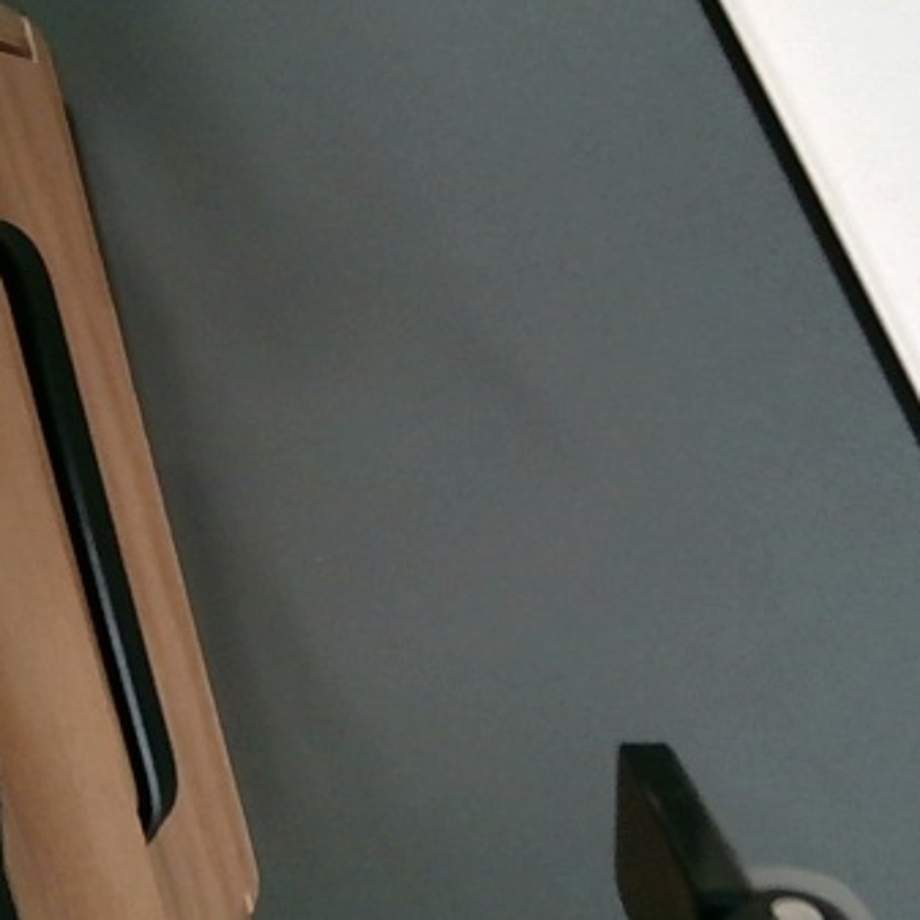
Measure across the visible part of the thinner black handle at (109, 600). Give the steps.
Real span ≈ 15.4 cm
Opposite edges: (7, 221), (167, 814)
Span in the image = √((167 - 7)² + (814 - 221)²) = 614 px
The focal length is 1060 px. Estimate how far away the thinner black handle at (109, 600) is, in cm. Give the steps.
Depth = focal length × real span / span in the image = 1060 × 15.4 / 614 = 26.6 cm
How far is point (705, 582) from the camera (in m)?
0.364
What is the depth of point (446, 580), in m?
0.378
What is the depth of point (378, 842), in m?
0.399
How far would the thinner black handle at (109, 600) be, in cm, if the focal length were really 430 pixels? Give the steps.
Depth = focal length × real span / span in the image = 430 × 15.4 / 614 = 10.8 cm
